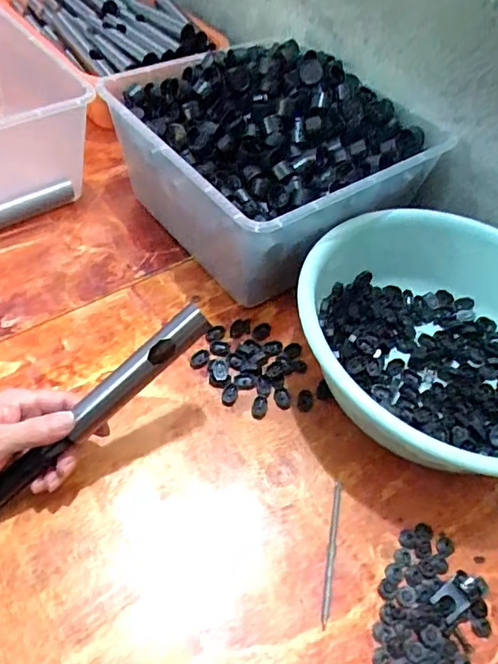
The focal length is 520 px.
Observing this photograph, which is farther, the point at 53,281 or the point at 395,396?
the point at 53,281

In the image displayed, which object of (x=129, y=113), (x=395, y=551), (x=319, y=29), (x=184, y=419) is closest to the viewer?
(x=395, y=551)

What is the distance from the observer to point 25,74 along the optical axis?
2.291ft

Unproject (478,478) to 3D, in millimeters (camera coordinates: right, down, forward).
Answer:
(210, 135, 476)

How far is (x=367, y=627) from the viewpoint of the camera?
39.4 centimetres

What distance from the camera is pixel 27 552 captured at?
1.322ft

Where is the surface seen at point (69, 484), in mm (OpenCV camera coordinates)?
(-150, 127, 433)

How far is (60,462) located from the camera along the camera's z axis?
0.403 m

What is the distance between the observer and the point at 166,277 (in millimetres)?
597

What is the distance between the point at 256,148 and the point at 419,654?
487mm

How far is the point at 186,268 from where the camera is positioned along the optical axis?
1.991ft

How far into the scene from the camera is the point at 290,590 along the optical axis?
0.407m

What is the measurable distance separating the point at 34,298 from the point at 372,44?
46.9 centimetres

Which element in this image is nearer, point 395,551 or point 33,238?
point 395,551

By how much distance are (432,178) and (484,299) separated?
0.151 m

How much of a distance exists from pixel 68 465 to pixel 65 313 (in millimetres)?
200

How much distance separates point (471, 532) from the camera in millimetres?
447

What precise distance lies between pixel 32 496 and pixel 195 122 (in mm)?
419

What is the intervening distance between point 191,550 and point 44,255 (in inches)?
14.38

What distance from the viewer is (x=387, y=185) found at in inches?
20.92

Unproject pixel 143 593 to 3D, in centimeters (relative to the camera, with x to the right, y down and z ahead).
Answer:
(-8.1, 19.9, 39.5)

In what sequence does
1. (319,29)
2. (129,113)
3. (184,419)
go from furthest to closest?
(319,29) > (129,113) > (184,419)

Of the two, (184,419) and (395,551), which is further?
(184,419)
